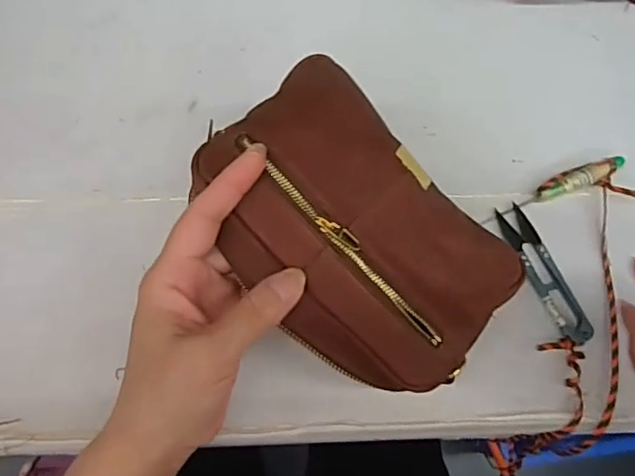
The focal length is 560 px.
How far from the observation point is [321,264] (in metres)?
0.29

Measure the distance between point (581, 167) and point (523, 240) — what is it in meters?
0.07

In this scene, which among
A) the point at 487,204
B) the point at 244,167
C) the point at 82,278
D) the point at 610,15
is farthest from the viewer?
the point at 610,15

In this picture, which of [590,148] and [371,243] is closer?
[371,243]

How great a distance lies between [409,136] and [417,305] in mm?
159

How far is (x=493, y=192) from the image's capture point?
0.40m

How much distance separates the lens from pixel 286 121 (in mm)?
300

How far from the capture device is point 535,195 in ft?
1.30

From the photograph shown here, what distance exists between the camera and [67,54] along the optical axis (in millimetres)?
430

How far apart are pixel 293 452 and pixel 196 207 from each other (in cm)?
39.7

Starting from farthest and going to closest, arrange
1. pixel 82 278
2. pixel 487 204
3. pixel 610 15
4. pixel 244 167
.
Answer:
pixel 610 15
pixel 487 204
pixel 82 278
pixel 244 167

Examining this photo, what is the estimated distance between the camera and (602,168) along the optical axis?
39.5cm

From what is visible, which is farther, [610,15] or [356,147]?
[610,15]

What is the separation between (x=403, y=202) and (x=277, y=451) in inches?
15.03

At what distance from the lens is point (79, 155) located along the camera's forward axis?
38.8 centimetres

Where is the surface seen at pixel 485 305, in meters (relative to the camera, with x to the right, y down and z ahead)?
(0.094, 0.037, 0.311)

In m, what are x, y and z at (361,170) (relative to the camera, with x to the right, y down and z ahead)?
(0.024, -0.037, 0.299)

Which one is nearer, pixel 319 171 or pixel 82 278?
pixel 319 171

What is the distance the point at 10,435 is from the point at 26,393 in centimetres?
2.4

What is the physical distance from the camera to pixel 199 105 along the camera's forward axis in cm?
41.0

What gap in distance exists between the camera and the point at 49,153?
15.37 inches

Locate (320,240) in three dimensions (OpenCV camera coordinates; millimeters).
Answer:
(2, 1, 292)
